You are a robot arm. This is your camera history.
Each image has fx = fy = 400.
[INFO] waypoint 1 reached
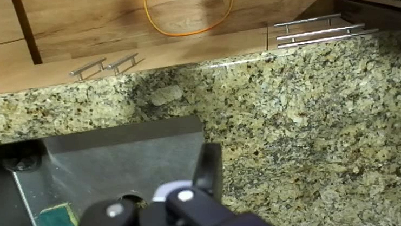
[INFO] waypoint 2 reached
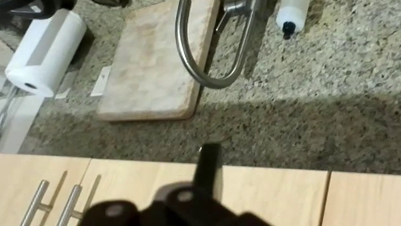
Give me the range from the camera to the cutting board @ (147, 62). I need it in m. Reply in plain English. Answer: From the lens, the cutting board @ (147, 62) is about 1.211 metres away.
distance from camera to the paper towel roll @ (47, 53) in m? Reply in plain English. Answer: From the viewpoint of this photo, the paper towel roll @ (47, 53) is 1.451 metres away.
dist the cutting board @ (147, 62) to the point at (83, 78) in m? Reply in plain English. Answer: The Euclidean distance from the cutting board @ (147, 62) to the point at (83, 78) measures 0.430 metres.
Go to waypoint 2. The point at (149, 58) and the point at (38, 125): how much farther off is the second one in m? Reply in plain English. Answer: From the viewpoint, the point at (38, 125) is farther than the point at (149, 58) by approximately 0.382 metres.
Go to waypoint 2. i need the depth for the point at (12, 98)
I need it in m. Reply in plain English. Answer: The range from the camera to the point at (12, 98) is 1.881 metres.
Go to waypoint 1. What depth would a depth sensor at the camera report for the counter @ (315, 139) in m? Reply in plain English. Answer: Looking through the camera, the counter @ (315, 139) is about 0.758 metres away.
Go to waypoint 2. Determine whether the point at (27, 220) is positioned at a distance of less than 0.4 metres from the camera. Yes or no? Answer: No
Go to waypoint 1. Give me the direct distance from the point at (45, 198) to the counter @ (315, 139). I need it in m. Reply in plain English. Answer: As the crow flies, the point at (45, 198) to the counter @ (315, 139) is 0.731 metres.
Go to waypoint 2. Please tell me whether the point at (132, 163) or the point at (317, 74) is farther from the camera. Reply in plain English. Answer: Of the point at (132, 163) and the point at (317, 74), the more distant from the viewpoint is the point at (317, 74).
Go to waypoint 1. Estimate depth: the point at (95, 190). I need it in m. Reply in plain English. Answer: The camera sees the point at (95, 190) at a depth of 1.071 metres.
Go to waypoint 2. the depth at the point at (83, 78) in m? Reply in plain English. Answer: Along the camera's viewing axis, the point at (83, 78) is 1.543 metres out.
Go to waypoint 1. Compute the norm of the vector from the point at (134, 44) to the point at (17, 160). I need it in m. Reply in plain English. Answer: The point at (17, 160) lies at a distance from the point at (134, 44) of about 0.814 metres.
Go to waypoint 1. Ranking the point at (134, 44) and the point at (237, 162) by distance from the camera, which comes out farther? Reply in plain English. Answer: Given the point at (134, 44) and the point at (237, 162), the farther one from the lens is the point at (134, 44).
